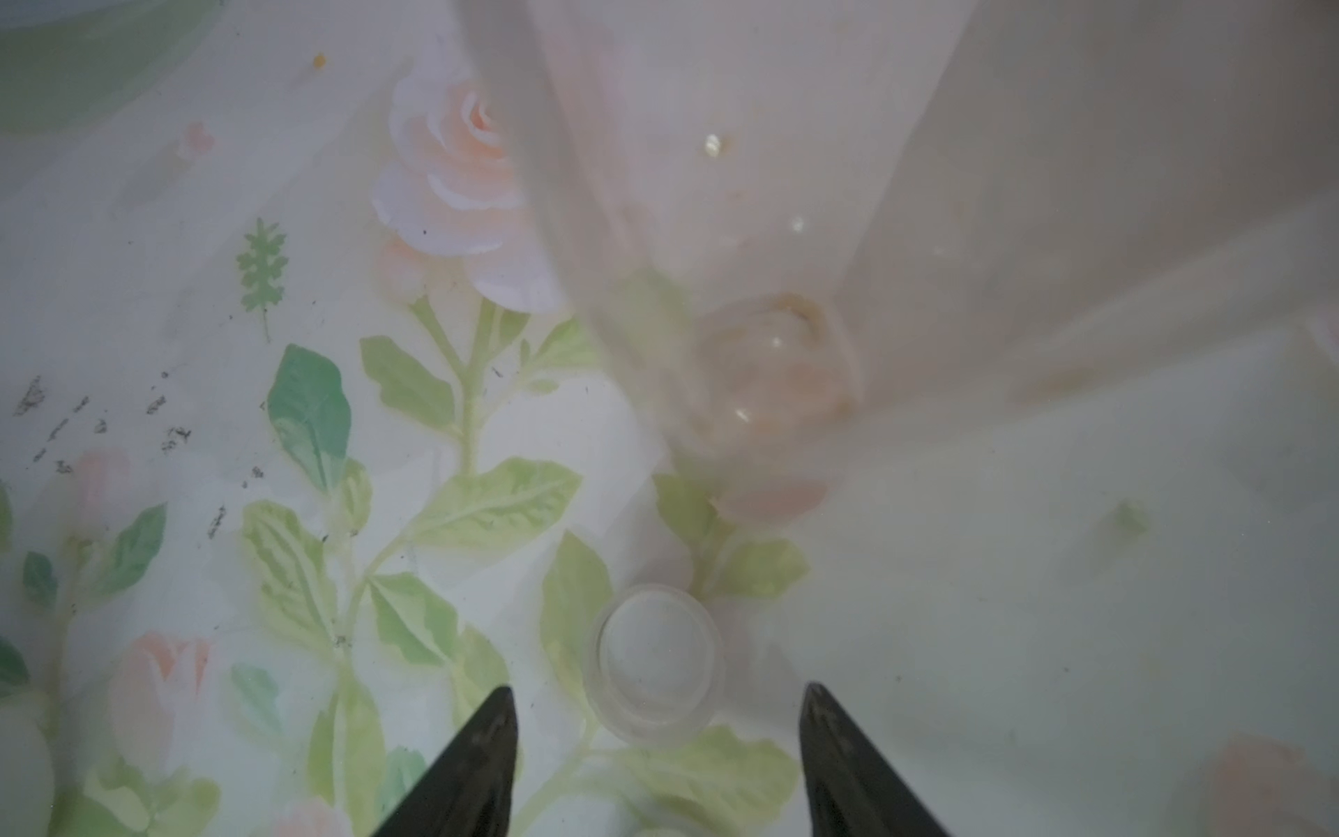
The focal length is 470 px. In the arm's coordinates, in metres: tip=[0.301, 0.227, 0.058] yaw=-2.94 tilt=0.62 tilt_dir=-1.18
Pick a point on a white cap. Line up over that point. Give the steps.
White cap: pixel (657, 662)
Going straight down, the gripper lands at: (681, 639)
Offset right in the image ≈ -0.007 m
Offset up in the image ≈ -0.007 m
Image right, in the arm's axes = (cos(yaw), sin(yaw)) = (cos(-2.94), sin(-2.94)) = (-0.980, -0.200)
Image up, in the arm's axes = (-sin(yaw), cos(yaw)) = (0.200, -0.980)
Move = offset right * image right + offset up * image up = -0.007 * (-0.980, -0.200) + (-0.007) * (0.200, -0.980) = (0.005, 0.008) m
Target = tip + move = (0.301, 0.227) + (0.005, 0.008) = (0.306, 0.235) m
Distance to move = sqrt(0.005^2 + 0.008^2) = 0.009 m
Already lined up (within 0.02 m)? 0.009 < 0.02, so yes
